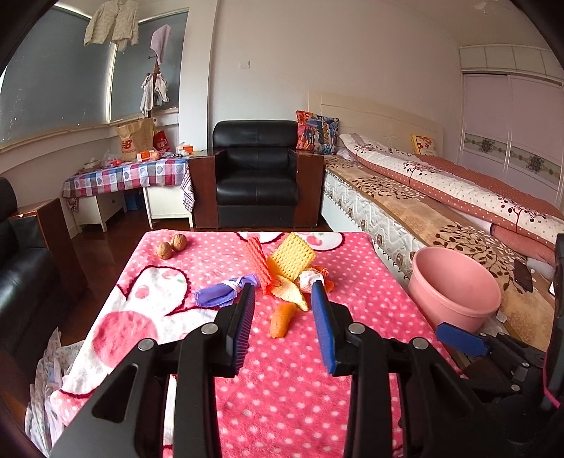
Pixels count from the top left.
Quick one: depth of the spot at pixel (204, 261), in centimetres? Its depth is about 39.9 centimetres.
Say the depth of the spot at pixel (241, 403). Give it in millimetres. Its depth is about 172 millimetres.
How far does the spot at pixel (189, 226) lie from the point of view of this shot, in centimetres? Around 158.7 centimetres.
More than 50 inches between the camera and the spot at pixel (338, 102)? Yes
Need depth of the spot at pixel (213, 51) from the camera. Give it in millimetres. Maybe 1477 millimetres.
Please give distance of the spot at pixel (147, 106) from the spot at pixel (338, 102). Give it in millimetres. Around 1785 millimetres.
